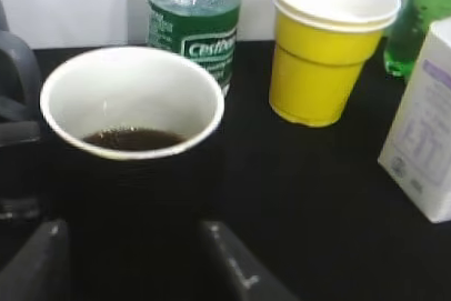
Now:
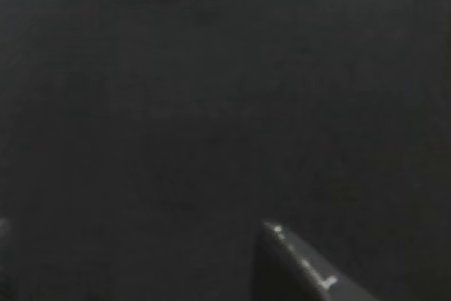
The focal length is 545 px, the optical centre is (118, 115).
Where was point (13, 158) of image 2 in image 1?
out of view
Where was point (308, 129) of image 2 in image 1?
out of view
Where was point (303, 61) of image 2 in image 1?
out of view
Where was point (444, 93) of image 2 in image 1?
out of view
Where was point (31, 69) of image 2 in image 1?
out of view
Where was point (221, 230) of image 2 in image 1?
out of view
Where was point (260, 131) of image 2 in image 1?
out of view
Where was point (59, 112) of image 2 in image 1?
out of view
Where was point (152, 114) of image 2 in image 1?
out of view
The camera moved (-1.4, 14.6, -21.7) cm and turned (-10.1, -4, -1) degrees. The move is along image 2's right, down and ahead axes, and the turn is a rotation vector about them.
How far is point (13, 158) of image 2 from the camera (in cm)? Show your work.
In image 1: out of view, so can't triangulate
Depth ≈ 36.0 cm
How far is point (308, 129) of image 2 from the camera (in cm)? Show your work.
In image 1: out of view, so can't triangulate
Depth ≈ 37.0 cm
